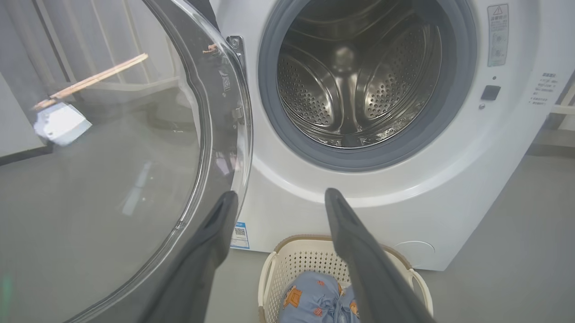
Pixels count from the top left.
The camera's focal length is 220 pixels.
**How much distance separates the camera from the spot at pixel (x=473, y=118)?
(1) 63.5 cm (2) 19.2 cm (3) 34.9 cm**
3

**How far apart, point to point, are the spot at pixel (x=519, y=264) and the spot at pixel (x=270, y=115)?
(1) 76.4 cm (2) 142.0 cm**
1

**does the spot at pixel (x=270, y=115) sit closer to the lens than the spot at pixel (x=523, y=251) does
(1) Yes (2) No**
1

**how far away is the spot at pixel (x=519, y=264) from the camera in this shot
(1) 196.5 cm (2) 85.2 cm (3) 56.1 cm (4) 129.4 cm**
3

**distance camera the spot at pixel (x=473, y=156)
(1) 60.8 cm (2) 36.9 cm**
2

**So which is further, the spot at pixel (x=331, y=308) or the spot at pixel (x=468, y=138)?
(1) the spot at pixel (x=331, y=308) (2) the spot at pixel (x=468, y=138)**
1

